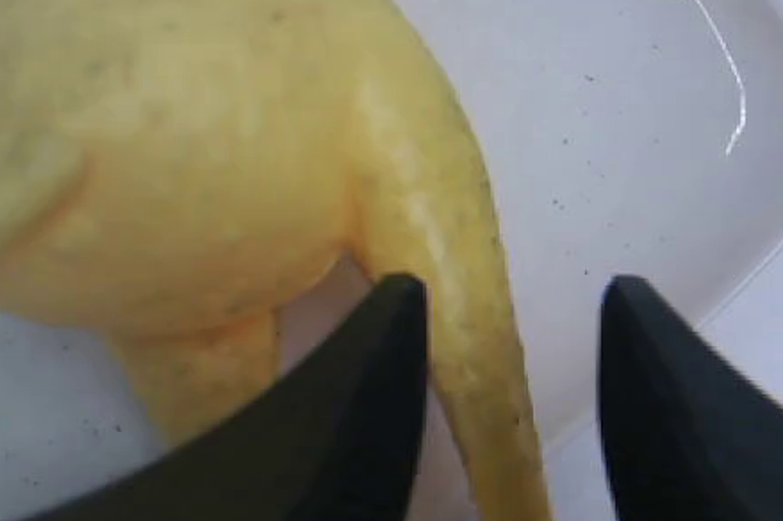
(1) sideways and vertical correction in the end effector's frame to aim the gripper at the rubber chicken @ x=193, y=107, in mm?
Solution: 42 millimetres left, 37 millimetres up
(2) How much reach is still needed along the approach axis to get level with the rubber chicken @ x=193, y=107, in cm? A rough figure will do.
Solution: 1 centimetre
